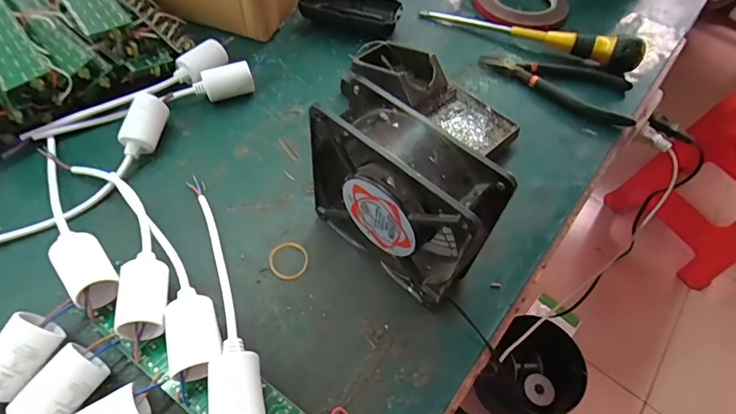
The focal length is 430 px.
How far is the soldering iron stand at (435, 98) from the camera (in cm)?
40.5
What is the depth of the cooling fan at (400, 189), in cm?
28.4
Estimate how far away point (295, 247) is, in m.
0.318
